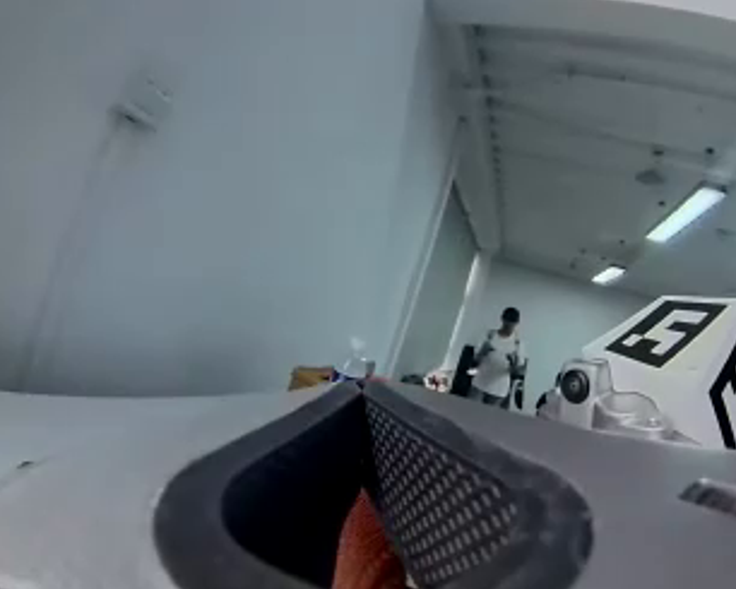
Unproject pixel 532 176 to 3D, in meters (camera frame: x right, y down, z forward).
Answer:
(1.501, -1.009, 2.986)

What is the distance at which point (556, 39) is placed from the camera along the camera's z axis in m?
1.480

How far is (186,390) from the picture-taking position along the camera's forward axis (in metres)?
0.834

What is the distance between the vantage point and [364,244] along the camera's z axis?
144.8 centimetres

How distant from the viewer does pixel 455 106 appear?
2021 millimetres

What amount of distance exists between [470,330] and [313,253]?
4.494 meters

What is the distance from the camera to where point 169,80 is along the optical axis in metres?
0.514

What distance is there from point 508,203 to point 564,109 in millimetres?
1685

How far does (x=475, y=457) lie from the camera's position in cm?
7.5

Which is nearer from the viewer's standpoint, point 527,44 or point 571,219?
point 527,44

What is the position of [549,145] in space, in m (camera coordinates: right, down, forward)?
(1.405, -1.080, 2.436)

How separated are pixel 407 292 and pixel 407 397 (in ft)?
6.833

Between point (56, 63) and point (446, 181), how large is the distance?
2.135m

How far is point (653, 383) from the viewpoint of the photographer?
0.141 m

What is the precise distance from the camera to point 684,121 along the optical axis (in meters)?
1.624

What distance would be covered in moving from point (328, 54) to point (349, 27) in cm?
14.1

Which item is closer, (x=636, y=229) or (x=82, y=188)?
(x=82, y=188)

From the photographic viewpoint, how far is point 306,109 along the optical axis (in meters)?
0.863

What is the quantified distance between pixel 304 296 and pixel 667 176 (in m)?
2.803

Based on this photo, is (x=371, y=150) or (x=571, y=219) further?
(x=571, y=219)

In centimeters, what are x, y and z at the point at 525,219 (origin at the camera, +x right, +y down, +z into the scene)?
(178.8, -78.8, 386.2)

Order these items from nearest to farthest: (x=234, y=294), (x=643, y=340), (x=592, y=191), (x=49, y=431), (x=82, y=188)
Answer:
(x=643, y=340) < (x=49, y=431) < (x=82, y=188) < (x=234, y=294) < (x=592, y=191)

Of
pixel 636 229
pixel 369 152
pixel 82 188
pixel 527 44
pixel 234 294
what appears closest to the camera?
pixel 82 188
